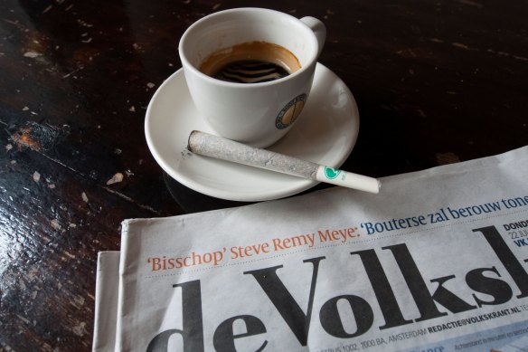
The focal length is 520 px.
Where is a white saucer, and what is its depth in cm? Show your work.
Location: (244, 181)
Endpoints: (148, 147), (358, 130)
Size in pixels = sqrt((358 - 148)^2 + (147 - 130)^2) = 211 px
Physical size ≈ 11.3 cm
Depth = focal length * physical size / size in pixels = 520 * 11.3 / 211 = 27.8 cm
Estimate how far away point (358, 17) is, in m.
0.379
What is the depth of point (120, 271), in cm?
23.5
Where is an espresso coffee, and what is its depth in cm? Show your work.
Location: (250, 62)
Endpoints: (200, 66), (297, 61)
Size in pixels = sqrt((297 - 200)^2 + (66 - 61)^2) = 97 px
Physical size ≈ 5.9 cm
Depth = focal length * physical size / size in pixels = 520 * 5.9 / 97 = 31.6 cm
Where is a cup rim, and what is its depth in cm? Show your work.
Location: (243, 85)
Endpoints: (178, 47), (315, 49)
Size in pixels = sqrt((315 - 178)^2 + (49 - 47)^2) = 137 px
Physical size ≈ 6.9 cm
Depth = focal length * physical size / size in pixels = 520 * 6.9 / 137 = 26.2 cm
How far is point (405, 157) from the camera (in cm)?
28.5
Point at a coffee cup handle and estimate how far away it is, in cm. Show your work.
Location: (316, 30)
Endpoints: (310, 16), (322, 49)
Size in pixels = sqrt((322 - 310)^2 + (49 - 16)^2) = 35 px
Physical size ≈ 1.9 cm
Depth = focal length * physical size / size in pixels = 520 * 1.9 / 35 = 28.2 cm
